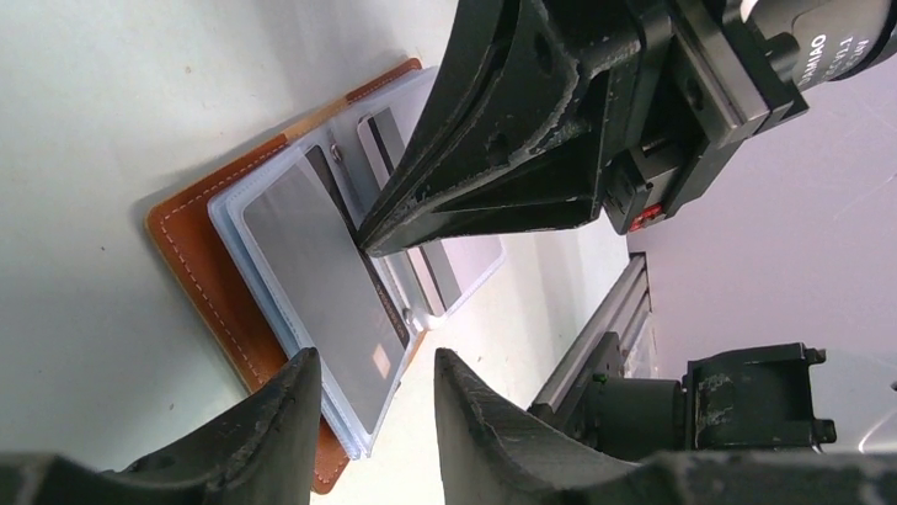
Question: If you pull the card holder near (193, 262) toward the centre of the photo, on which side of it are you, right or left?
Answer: right

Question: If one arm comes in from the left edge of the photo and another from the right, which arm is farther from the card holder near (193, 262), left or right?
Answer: right

